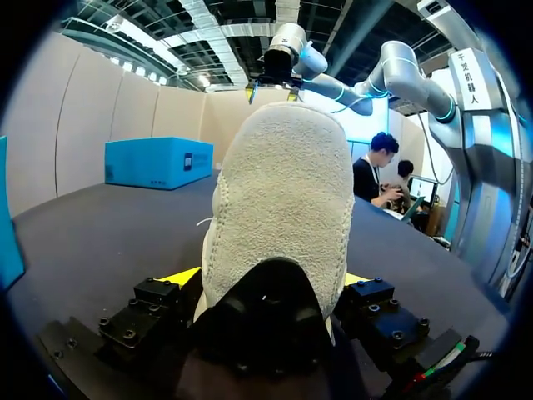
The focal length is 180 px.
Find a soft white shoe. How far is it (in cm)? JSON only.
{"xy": [284, 195], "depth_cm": 6.2}
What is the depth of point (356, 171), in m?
1.205
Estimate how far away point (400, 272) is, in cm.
15.9
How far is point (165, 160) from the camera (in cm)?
39.6
